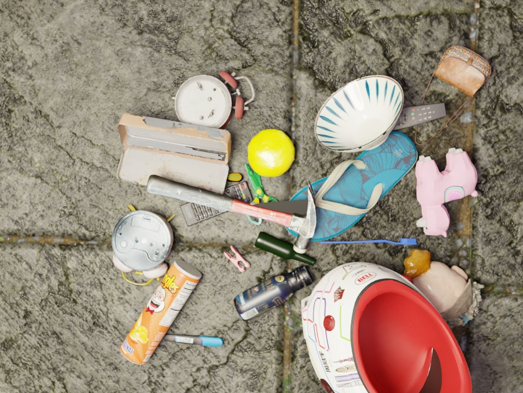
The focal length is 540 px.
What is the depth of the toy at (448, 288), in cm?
102.4
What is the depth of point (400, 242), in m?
1.049
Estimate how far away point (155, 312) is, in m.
1.042
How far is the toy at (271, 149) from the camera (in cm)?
105.1
